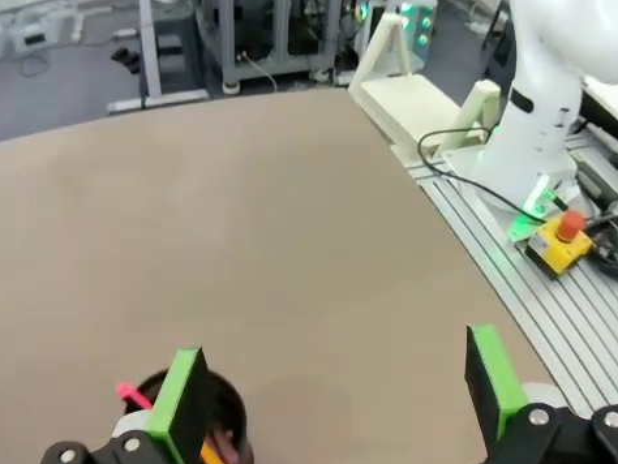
Measured from the camera, the farther of the spot at pixel (224, 403) and the spot at pixel (395, 12) is the spot at pixel (395, 12).
Measured from the camera, the farther of the spot at pixel (445, 260) and the spot at pixel (526, 346) is the spot at pixel (445, 260).
Measured from the camera, the farther of the spot at pixel (603, 349) and the spot at pixel (513, 206) is the spot at pixel (513, 206).
